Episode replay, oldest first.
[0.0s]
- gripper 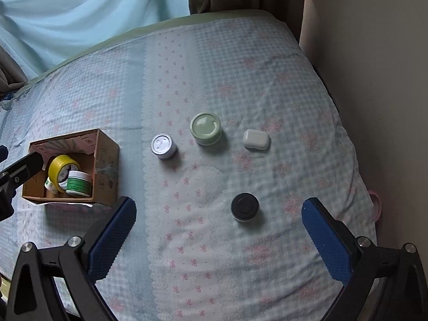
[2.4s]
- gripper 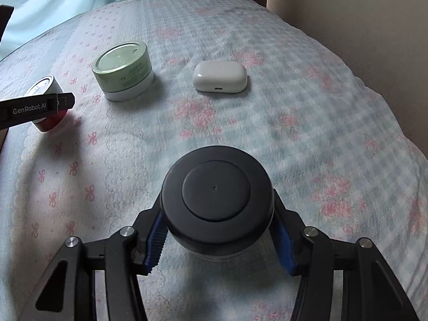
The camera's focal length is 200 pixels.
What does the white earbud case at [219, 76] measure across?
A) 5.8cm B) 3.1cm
A
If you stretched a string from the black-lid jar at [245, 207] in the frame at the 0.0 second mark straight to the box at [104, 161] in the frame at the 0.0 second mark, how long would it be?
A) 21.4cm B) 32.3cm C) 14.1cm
B
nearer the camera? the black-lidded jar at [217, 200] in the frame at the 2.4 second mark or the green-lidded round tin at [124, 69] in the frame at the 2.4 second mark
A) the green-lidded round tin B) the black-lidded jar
B
